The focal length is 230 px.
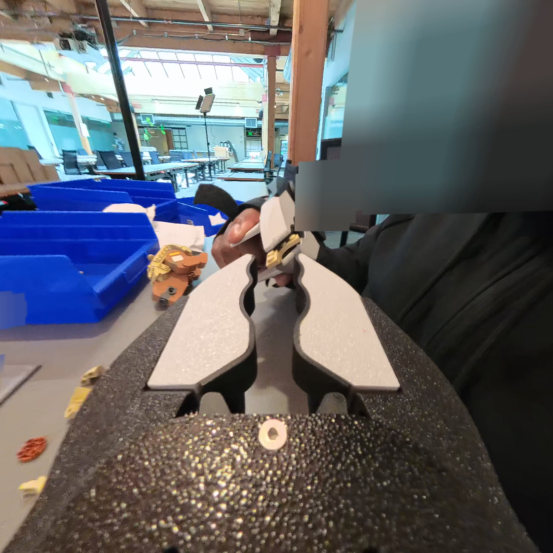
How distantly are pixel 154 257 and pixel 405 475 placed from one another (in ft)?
1.252

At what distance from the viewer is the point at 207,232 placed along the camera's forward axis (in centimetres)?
81.0

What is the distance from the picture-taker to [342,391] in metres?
0.063

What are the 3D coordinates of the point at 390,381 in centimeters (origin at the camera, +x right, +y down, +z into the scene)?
(3.1, 2.9, 6.4)

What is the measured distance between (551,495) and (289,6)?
6322mm

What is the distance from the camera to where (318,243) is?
235 mm

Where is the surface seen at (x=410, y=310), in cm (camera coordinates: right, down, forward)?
(12.4, 3.1, 21.4)

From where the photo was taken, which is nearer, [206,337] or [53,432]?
[206,337]

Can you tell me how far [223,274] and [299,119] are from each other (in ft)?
5.565

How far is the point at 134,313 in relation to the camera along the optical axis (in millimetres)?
333

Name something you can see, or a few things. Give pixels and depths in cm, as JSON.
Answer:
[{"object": "dark jacket", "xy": [463, 299], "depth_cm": 17.1}, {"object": "grey table", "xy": [36, 359], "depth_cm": 25.6}]

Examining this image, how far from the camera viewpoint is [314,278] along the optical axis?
0.343 ft

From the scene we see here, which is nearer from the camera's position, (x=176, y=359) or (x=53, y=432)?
(x=176, y=359)

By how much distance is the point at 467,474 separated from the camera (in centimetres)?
4.7

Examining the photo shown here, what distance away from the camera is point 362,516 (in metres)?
0.039

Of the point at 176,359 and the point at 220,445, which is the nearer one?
the point at 220,445

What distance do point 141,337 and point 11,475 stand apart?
0.209m

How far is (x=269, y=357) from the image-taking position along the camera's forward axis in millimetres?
268
